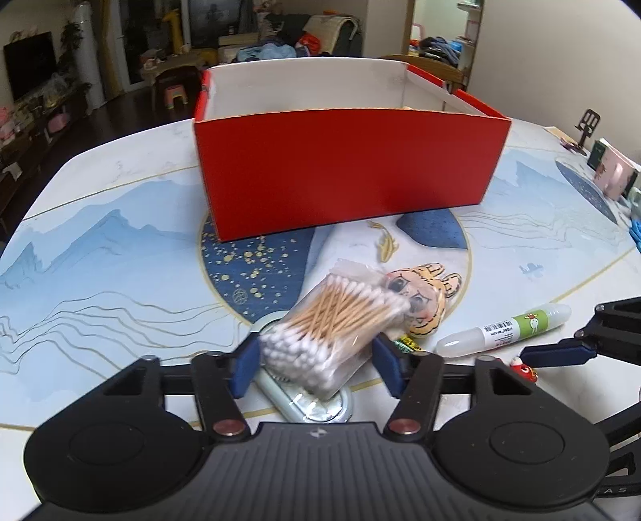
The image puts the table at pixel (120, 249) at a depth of 0.24 m.
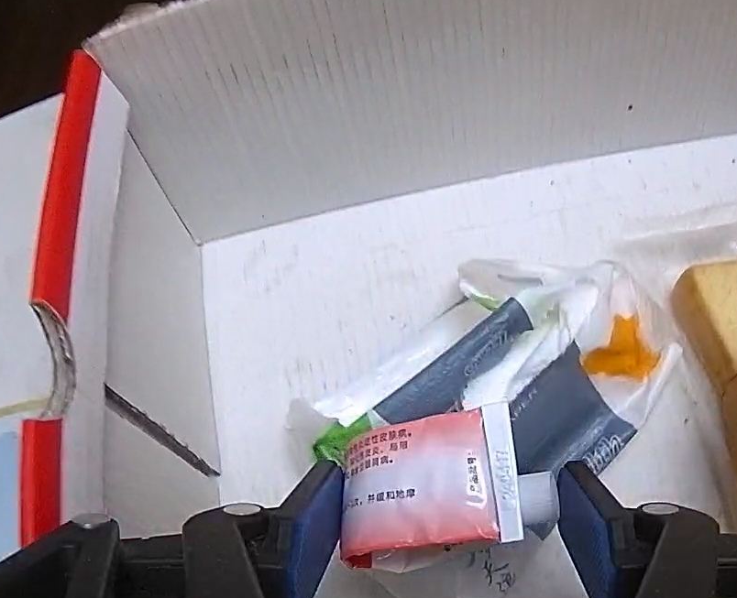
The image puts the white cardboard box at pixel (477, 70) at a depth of 0.22 m.
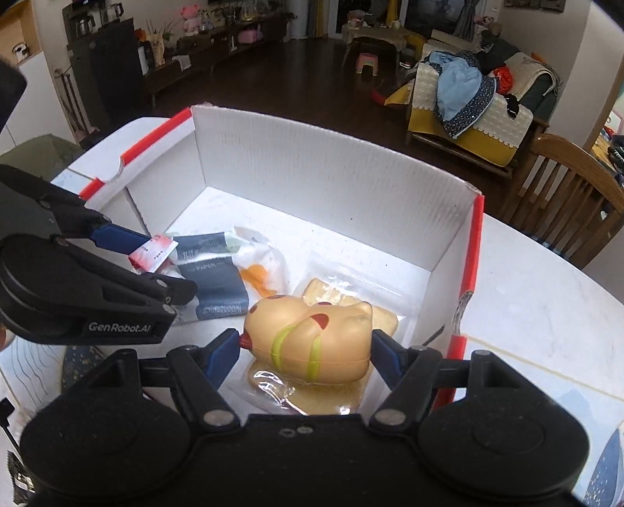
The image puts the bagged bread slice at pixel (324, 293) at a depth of 0.23 m.
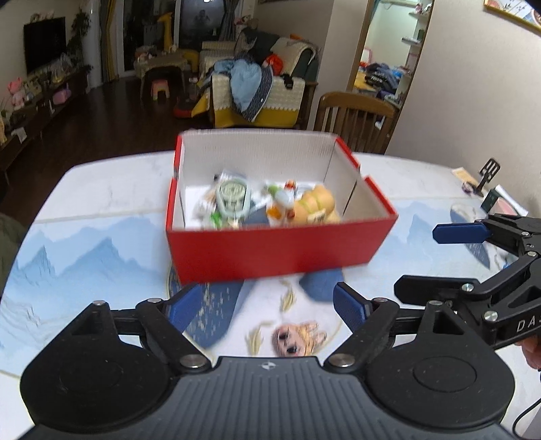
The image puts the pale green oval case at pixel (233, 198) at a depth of 0.35 m.
